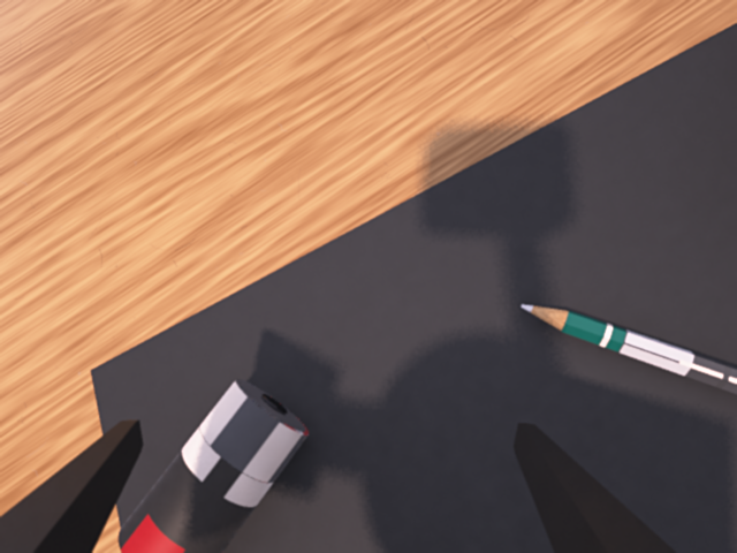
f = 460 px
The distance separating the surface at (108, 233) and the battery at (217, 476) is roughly 15.3 cm.
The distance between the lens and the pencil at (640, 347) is 15.6 cm.
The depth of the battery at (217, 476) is 14.6 cm.
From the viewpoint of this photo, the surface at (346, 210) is 21.3 cm away.
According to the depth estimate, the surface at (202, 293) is 21.3 cm from the camera.
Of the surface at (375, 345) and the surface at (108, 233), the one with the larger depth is the surface at (108, 233).
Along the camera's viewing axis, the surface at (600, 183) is 18.9 cm out.
